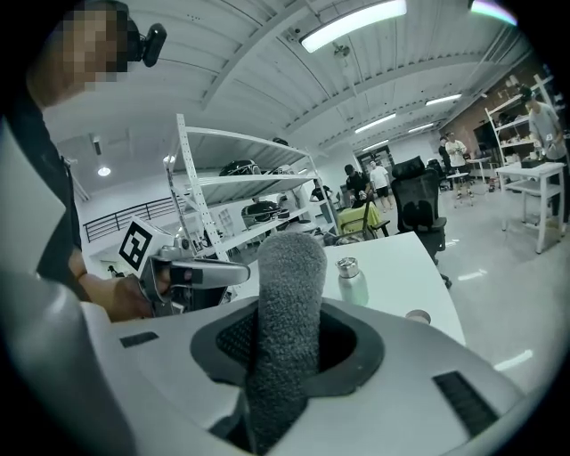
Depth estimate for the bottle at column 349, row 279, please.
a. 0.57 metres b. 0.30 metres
b

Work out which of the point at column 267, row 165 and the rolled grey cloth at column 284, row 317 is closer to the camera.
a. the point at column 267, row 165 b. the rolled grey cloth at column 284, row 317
b

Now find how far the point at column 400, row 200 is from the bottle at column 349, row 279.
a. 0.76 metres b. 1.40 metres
b

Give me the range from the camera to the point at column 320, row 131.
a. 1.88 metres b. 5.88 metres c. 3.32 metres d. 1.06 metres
c

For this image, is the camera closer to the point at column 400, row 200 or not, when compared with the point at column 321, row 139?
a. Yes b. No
a

